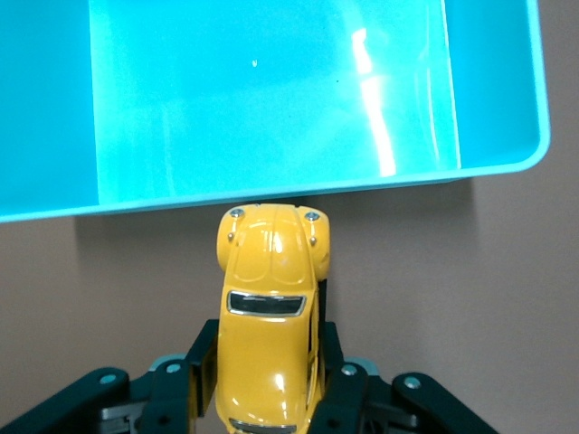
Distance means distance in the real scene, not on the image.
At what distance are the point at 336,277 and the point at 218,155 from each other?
138mm

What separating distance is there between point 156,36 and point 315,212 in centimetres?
25.3

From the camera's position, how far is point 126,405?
10.4 centimetres

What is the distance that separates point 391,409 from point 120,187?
28.5cm

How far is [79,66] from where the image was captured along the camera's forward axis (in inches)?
11.88

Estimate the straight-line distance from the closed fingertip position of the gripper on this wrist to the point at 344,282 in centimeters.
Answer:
11.5

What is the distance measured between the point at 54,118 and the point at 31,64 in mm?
40

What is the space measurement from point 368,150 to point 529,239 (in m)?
0.128

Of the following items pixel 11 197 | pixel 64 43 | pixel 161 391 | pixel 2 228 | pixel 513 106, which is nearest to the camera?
pixel 161 391

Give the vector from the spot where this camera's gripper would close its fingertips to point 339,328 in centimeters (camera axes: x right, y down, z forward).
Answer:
(4.6, 2.0, 10.3)

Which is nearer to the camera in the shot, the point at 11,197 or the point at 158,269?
the point at 11,197

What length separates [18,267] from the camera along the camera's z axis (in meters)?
0.329

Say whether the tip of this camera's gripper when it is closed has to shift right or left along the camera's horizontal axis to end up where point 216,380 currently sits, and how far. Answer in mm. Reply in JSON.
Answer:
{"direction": "left", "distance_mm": 21}

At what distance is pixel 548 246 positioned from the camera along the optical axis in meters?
0.239

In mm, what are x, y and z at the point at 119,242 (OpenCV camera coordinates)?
(-152, 19, 307)

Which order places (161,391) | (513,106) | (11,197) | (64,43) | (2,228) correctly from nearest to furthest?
(161,391) → (513,106) → (11,197) → (64,43) → (2,228)

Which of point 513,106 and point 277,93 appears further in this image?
point 277,93

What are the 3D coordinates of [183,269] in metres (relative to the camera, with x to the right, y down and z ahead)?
(-0.092, 0.041, 0.295)

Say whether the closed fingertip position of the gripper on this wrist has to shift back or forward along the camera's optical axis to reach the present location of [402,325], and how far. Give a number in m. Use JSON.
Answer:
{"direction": "forward", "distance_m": 0.094}

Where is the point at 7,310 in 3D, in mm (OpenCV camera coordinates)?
(-271, 85, 331)

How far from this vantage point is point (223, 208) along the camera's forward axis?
0.945ft

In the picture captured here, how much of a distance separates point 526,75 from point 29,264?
40.7cm

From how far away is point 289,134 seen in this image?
0.277m

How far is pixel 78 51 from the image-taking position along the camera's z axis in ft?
0.991

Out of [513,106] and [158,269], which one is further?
[158,269]

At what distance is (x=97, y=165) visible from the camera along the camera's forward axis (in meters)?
0.311

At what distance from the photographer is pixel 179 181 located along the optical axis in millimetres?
296
